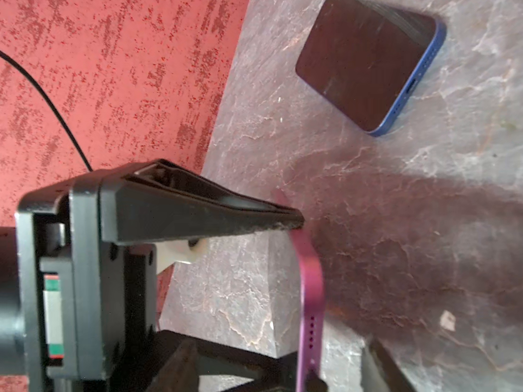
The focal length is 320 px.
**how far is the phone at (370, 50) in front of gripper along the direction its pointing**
169 mm

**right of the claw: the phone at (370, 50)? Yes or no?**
Yes

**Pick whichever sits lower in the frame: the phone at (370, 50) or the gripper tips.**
The gripper tips

